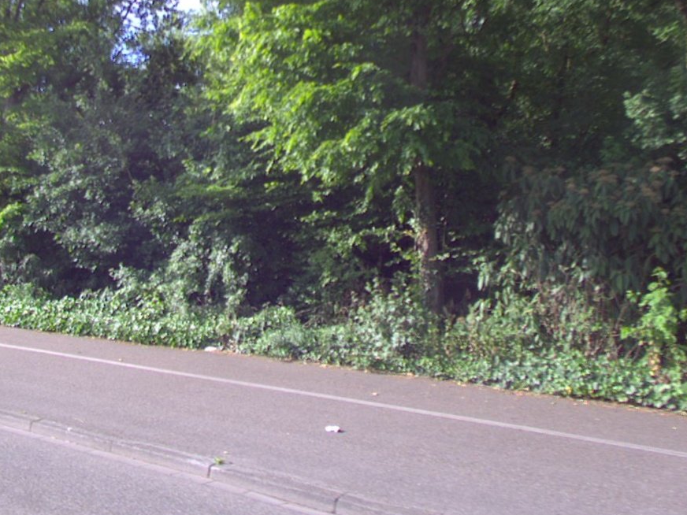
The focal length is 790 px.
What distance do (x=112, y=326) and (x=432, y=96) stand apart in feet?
19.7

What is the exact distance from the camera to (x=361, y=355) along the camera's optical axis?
32.8ft

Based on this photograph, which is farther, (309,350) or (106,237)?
(106,237)

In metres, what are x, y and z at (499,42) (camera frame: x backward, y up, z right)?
(-10.93, 2.78, 2.00)

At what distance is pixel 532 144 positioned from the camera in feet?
36.9

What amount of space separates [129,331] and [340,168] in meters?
4.12

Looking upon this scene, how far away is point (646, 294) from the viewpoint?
9.37 m

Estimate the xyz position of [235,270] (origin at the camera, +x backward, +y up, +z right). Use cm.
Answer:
(-1236, -21, -170)

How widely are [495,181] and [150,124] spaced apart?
7.49 m

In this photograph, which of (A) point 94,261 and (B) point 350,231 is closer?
(B) point 350,231

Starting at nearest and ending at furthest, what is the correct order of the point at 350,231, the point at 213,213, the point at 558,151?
1. the point at 350,231
2. the point at 213,213
3. the point at 558,151

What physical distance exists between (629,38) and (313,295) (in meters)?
6.17

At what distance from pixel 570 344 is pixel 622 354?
1.68 feet

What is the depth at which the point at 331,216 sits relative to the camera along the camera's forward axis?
13.9 meters

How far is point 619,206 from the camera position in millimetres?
9054

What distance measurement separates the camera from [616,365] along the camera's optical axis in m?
9.61

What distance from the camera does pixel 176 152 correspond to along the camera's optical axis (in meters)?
13.0

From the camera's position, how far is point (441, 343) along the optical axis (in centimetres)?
952

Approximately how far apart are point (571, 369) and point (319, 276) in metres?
4.24

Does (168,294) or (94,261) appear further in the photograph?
(94,261)

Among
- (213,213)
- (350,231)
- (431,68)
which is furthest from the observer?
(213,213)

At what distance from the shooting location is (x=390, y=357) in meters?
9.57

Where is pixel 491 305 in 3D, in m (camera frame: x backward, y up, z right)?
(-12.32, -0.68, 2.10)
